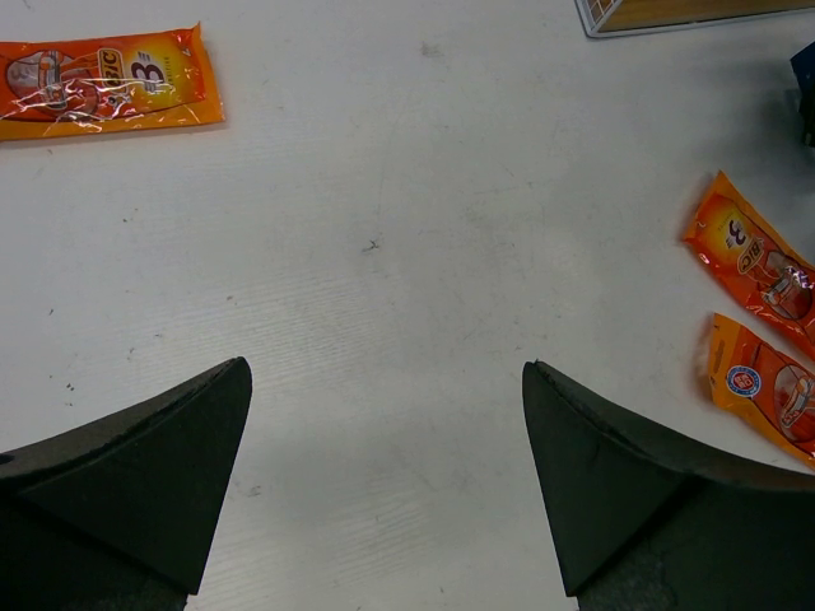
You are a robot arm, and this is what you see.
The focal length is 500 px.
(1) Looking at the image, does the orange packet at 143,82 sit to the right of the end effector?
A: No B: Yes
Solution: A
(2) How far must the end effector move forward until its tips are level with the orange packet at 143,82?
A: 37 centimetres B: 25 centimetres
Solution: B
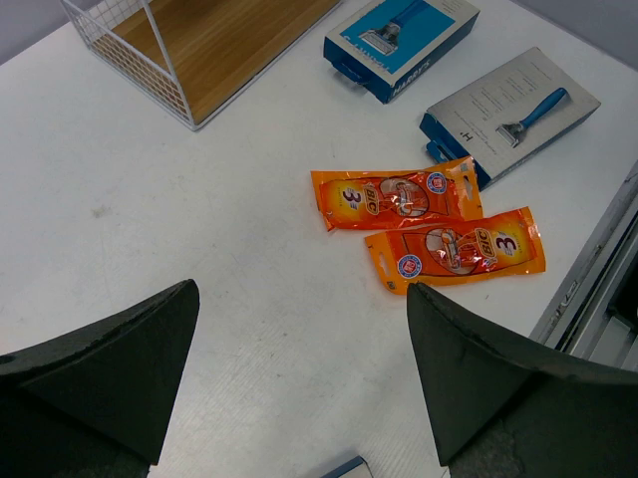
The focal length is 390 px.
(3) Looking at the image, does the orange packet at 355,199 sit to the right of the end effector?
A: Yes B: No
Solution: A
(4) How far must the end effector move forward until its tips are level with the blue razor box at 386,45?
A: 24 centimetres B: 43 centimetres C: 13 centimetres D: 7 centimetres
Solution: B
